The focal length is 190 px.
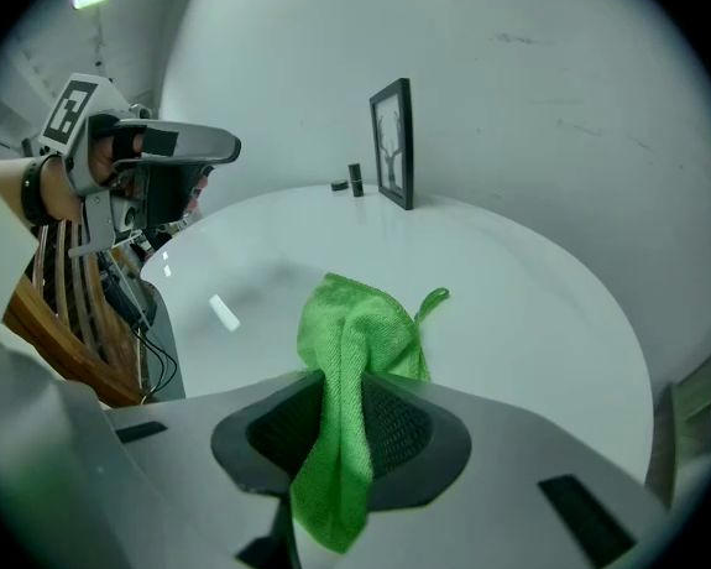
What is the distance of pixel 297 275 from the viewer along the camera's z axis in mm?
224

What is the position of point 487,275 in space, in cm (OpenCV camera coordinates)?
(13.5, -0.9, 17.0)

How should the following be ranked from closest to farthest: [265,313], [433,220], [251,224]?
1. [265,313]
2. [433,220]
3. [251,224]

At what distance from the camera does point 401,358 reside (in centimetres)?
11.5

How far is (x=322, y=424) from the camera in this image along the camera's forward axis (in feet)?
0.307

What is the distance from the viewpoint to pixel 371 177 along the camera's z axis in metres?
0.478

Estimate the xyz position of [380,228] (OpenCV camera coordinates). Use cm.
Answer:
(3.8, -8.6, 27.7)

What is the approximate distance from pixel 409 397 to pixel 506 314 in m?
0.124

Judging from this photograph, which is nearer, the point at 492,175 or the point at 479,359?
the point at 479,359

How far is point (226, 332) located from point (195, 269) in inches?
9.72

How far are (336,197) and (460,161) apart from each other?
0.296 meters

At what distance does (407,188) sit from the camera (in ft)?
0.938

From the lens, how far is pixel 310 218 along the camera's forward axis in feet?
1.198

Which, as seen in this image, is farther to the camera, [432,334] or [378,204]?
[378,204]

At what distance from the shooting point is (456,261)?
0.633 ft

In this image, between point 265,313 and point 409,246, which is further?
point 409,246

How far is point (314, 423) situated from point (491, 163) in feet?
1.576

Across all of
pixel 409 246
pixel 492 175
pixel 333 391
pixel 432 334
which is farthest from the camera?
pixel 492 175

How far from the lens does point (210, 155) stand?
0.324 ft

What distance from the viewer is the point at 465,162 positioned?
0.323 metres

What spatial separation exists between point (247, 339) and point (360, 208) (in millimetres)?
303

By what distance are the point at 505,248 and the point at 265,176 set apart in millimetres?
929

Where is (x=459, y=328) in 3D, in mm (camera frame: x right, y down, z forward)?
(82, 35, 136)
